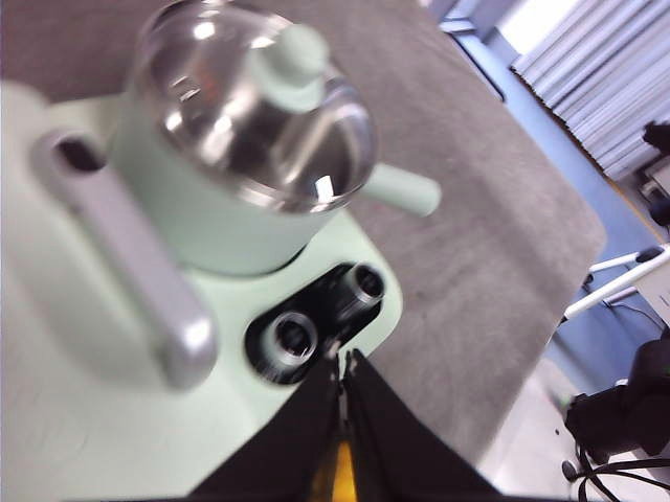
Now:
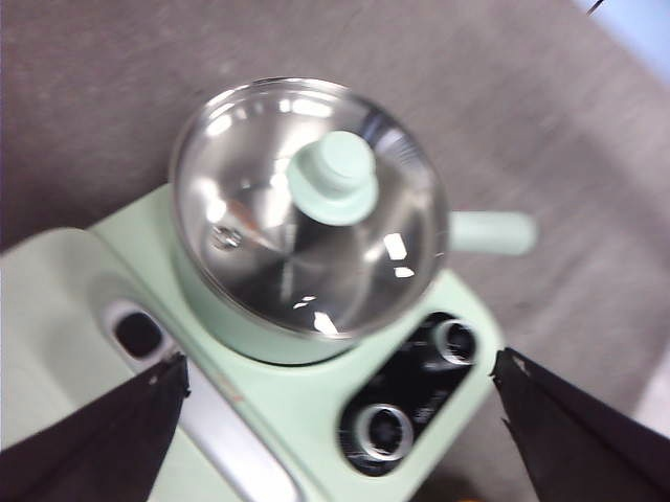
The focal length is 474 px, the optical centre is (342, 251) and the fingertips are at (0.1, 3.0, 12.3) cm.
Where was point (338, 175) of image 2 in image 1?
[296, 58]
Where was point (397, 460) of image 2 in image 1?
[301, 366]
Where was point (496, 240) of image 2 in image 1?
[410, 192]
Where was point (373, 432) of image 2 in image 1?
[281, 336]
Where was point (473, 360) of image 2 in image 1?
[380, 299]
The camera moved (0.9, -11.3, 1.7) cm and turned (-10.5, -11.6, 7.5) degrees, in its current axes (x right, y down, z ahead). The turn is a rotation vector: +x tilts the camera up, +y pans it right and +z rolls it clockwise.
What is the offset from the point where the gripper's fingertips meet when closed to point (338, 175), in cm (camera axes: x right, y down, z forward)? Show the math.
Same point in image 1: (296, 58)
Lens distortion: small
Corrected for the turn = (296, 58) rotated by (10.5, 11.6, -7.5) degrees = (359, -49)
Shift in y = -49 - 175 = -224 px
Pixels from centre = -49 - 251 = -300 px
Depth = (focal length * move down - pixels from centre * move ahead) / shift = (474 * (-11.3) - (-300) * 1.7) / (-224) = (-5356.2 - (-510)) / (-224) = -4846.2 / (-224) = 21.6 cm
Right of the camera = (x - centre x) * depth / focal length = (338 - 342) * 21.6 / 474 = -0.2 cm
Down from the camera = (y - centre y) * depth / focal length = (175 - 251) * 21.6 / 474 = -3.5 cm
From the fingertips = (right, down, depth) - fingertips = (-0.2, -3.5, 21.6) - (0.1, 3.0, 12.3) = (-0.3, -6.5, 9.3) cm
Would closing now pinch that exact spot? no
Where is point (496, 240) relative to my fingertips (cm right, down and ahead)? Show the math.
Same point in image 1: (410, 192)
Lens distortion: small
Corrected for the turn = (410, 192) rotated by (10.5, 11.6, -7.5) degrees = (502, 79)
Shift in y = 79 - 240 = -161 px
Pixels from centre = 79 - 251 = -172 px
Depth = (focal length * move down - pixels from centre * move ahead) / shift = (474 * (-11.3) - (-172) * 1.7) / (-161) = (-5356.2 - (-292.4)) / (-161) = -5063.8 / (-161) = 31.5 cm
Right of the camera = (x - centre x) * depth / focal length = (496 - 342) * 31.5 / 474 = 10.2 cm
Down from the camera = (y - centre y) * depth / focal length = (240 - 251) * 31.5 / 474 = -0.7 cm
From the fingertips = (right, down, depth) - fingertips = (10.2, -0.7, 31.5) - (0.1, 3.0, 12.3) = (10.1, -3.7, 19.2) cm
Would closing now pinch that exact spot? no
